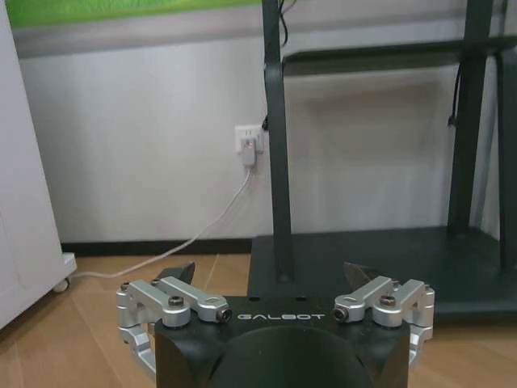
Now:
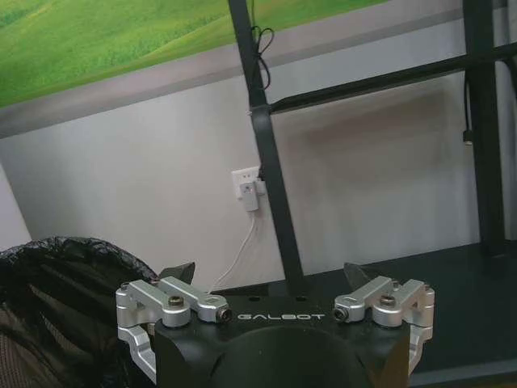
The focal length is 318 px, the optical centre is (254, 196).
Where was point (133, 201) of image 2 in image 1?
[137, 141]
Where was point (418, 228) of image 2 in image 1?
[395, 205]
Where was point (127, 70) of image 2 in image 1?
[151, 13]
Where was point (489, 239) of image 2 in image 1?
[455, 223]
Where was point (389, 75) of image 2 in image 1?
[394, 47]
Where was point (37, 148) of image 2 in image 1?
[51, 75]
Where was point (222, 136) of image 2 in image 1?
[232, 91]
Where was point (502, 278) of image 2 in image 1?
[459, 250]
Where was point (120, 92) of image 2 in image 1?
[142, 33]
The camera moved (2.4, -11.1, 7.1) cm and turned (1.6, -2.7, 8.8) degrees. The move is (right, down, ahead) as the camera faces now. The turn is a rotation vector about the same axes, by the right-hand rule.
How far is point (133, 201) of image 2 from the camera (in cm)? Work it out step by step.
Match in image 1: (137, 141)
Lens distortion: small
Without the rotation = (137, 141) rotated by (-1.6, 2.7, -8.8) degrees = (148, 168)
Parallax in y = 168 - 201 = -33 px
Pixels from centre = 168 - 196 = -28 px
Depth = (focal length * move down - pixels from centre * move ahead) / parallax = (318 * (-11.1) - (-28) * 7.1) / (-33) = (-3529.8 - (-198.8)) / (-33) = -3331 / (-33) = 100.9 cm
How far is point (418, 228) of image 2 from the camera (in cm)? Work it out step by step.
Match in image 1: (395, 205)
Lens distortion: small
Without the rotation = (395, 205) rotated by (-1.6, 2.7, -8.8) degrees = (414, 191)
Parallax in y = 191 - 228 = -37 px
Pixels from centre = 191 - 196 = -5 px
Depth = (focal length * move down - pixels from centre * move ahead) / parallax = (318 * (-11.1) - (-5) * 7.1) / (-37) = (-3529.8 - (-35.5)) / (-37) = -3494.3 / (-37) = 94.4 cm
